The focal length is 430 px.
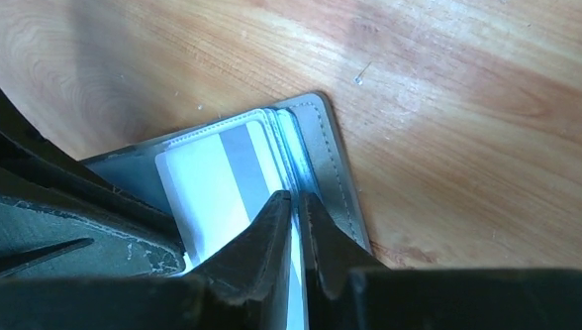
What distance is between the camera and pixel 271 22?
14.2 centimetres

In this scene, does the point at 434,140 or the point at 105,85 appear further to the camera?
the point at 105,85

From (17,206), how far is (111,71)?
0.084m

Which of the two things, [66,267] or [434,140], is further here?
[66,267]

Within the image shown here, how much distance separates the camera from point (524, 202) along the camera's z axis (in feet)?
0.370

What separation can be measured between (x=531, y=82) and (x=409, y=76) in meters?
0.031

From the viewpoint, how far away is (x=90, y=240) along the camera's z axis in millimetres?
164

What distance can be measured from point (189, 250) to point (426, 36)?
0.126 metres

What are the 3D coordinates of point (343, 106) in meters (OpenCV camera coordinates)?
(0.017, -0.019, 0.136)

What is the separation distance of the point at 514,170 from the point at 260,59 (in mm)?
89

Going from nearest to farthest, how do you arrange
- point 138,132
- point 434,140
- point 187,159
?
point 434,140 → point 187,159 → point 138,132

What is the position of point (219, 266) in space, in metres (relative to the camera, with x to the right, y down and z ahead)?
(-0.014, 0.020, 0.084)

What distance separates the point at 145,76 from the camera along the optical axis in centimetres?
19.4

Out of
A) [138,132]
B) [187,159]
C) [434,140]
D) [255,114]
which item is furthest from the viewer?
[138,132]

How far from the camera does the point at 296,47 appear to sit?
14.0 cm

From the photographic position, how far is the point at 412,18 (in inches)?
4.49

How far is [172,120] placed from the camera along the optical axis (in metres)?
0.192

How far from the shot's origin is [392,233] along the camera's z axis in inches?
5.57

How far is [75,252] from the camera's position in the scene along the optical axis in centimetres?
16.5

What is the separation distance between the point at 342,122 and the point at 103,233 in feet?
0.328

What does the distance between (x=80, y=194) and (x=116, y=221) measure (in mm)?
21

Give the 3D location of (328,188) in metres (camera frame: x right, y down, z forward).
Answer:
(0.013, 0.008, 0.146)

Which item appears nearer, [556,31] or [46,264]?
[556,31]
